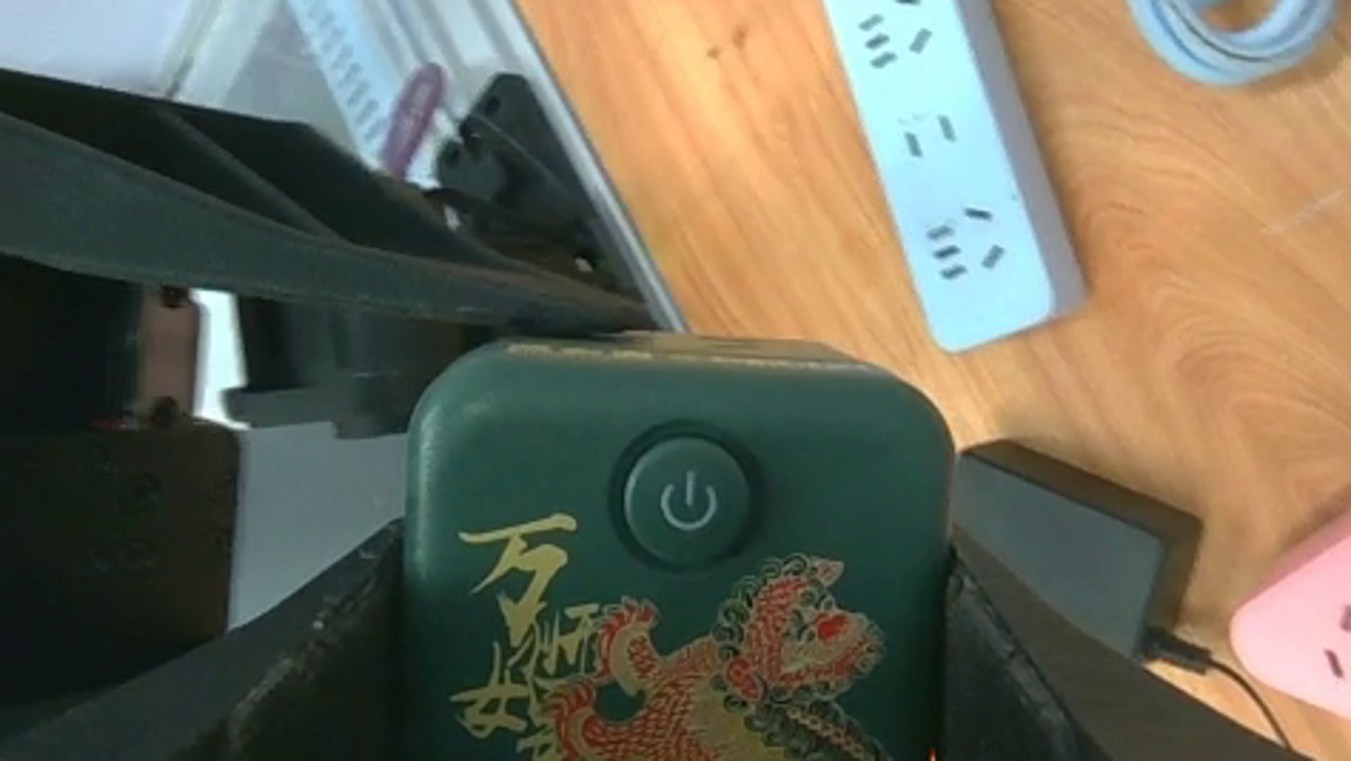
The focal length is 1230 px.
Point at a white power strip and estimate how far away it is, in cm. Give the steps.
Location: (947, 126)
Edge pixels: (852, 90), (997, 41)
Size in the image = √((997 - 852)² + (90 - 41)²) = 153 px
True size ≈ 4.7 cm
Depth = focal length · true size / size in the image = 1230 · 4.7 / 153 = 37.8 cm
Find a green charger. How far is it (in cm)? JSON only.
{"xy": [676, 491], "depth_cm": 12.2}
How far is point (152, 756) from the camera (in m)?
0.08
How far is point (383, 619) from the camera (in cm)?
11.4
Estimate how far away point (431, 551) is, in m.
0.12
